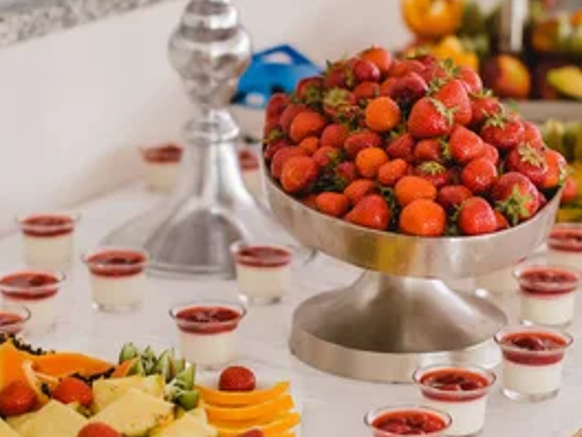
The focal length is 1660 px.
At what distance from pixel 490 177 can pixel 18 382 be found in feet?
1.52

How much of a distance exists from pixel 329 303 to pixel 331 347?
0.25 feet

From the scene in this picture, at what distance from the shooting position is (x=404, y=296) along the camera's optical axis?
64.6 inches

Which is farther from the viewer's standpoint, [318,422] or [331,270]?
[331,270]

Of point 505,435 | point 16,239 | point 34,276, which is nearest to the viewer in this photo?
point 505,435

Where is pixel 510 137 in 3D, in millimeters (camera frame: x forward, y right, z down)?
(1553, 206, -75)

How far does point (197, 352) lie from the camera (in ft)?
5.36

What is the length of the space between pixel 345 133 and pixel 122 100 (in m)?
0.82

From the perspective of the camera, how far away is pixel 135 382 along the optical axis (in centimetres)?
137

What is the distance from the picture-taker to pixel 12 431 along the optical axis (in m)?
1.28

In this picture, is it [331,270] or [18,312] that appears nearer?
[18,312]

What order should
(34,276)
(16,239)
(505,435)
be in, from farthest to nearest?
(16,239), (34,276), (505,435)

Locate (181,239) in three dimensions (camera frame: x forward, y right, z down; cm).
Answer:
(194, -13, 2)

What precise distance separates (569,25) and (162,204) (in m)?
0.98

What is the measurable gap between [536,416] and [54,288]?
20.5 inches

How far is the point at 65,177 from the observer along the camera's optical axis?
2247 mm

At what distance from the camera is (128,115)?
237 centimetres

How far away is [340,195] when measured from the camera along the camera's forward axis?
155cm

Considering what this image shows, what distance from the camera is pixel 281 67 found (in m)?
2.34

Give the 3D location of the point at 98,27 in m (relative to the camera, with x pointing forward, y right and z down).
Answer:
(2.29, -0.26, -0.26)

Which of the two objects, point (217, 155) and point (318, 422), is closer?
point (318, 422)

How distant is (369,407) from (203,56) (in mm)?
517

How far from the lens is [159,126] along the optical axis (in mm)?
2452
